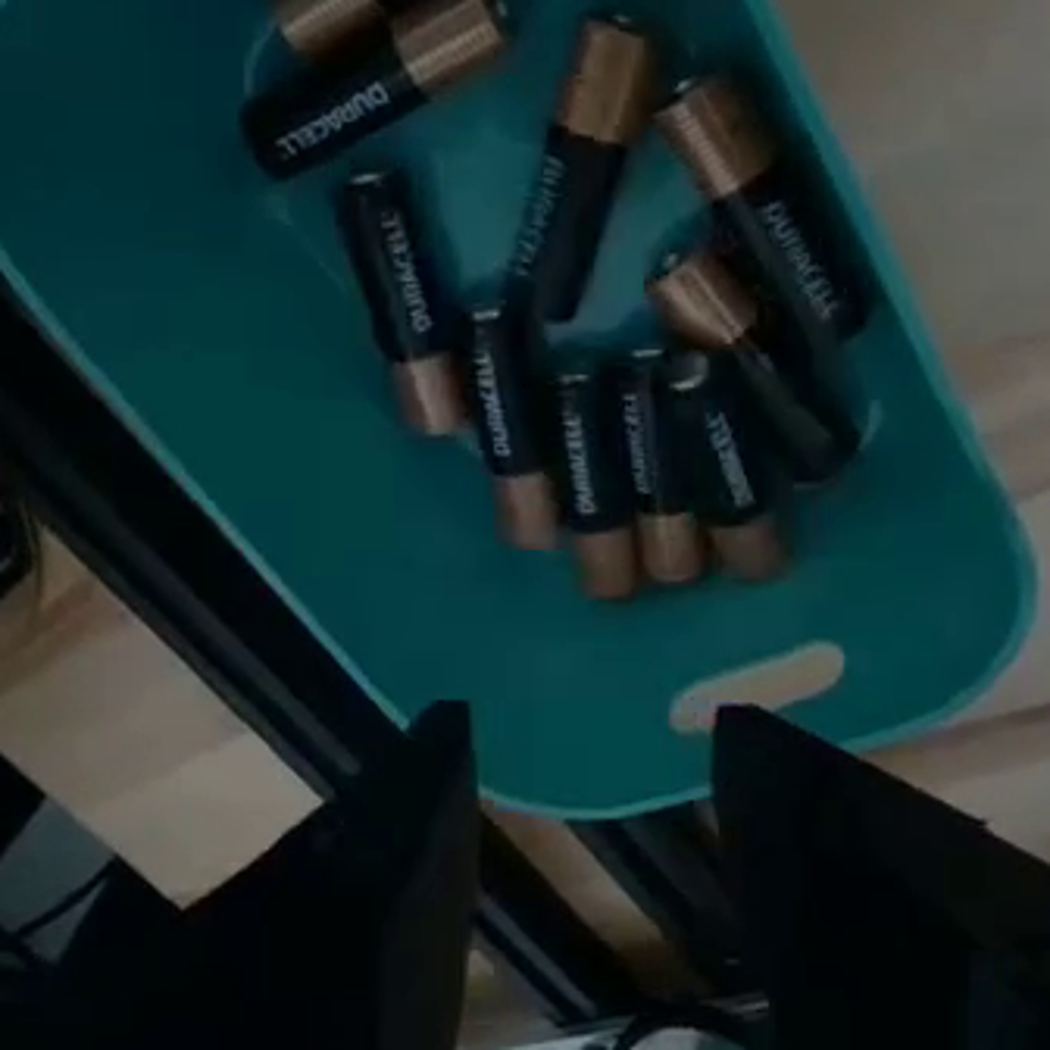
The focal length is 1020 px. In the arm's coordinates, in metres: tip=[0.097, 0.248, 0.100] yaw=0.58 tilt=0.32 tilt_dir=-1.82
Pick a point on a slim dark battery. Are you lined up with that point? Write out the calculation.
Slim dark battery: at (414, 317)
Spot straight below the gripper: (672, 424)
Offset right in the picture ≈ -0.048 m
Offset up in the picture ≈ 0.016 m
Picture right, in the arm's axes = (cos(yaw), sin(yaw)) = (cos(0.58), sin(0.58)) = (0.836, 0.548)
Picture up, in the arm's axes = (-sin(yaw), cos(yaw)) = (-0.548, 0.836)
Move = offset right × picture right + offset up × picture up = -0.048 × (0.836, 0.548) + 0.016 × (-0.548, 0.836) = (-0.049, -0.013) m
New position = tip + move = (0.097, 0.248) + (-0.049, -0.013) = (0.048, 0.235) m
Length of the move = √((-0.049)² + (-0.013)²) = 0.051 m
Lined up (within 0.02 m)? 0.051 ≥ 0.02, so no
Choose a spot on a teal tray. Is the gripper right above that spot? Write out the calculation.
Teal tray: at (170, 254)
Spot straight below the gripper: (672, 424)
Offset right in the picture ≈ -0.079 m
Offset up in the picture ≈ 0.033 m
Picture right, in the arm's axes = (cos(yaw), sin(yaw)) = (cos(0.58), sin(0.58)) = (0.836, 0.548)
Picture up, in the arm's axes = (-sin(yaw), cos(yaw)) = (-0.548, 0.836)
Move = offset right × picture right + offset up × picture up = -0.079 × (0.836, 0.548) + 0.033 × (-0.548, 0.836) = (-0.084, -0.016) m
New position = tip + move = (0.097, 0.248) + (-0.084, -0.016) = (0.013, 0.232) m
Length of the move = √((-0.084)² + (-0.016)²) = 0.086 m
Lined up (within 0.02 m)? 0.086 ≥ 0.02, so no
